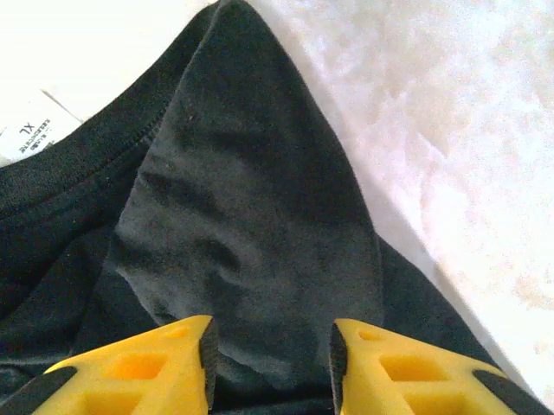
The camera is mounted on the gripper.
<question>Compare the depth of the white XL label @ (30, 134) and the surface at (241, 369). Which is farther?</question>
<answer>The surface at (241, 369).</answer>
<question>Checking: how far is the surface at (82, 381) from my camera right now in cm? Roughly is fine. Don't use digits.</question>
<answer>Six centimetres.</answer>
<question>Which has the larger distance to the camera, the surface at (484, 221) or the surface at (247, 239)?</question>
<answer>The surface at (484, 221).</answer>
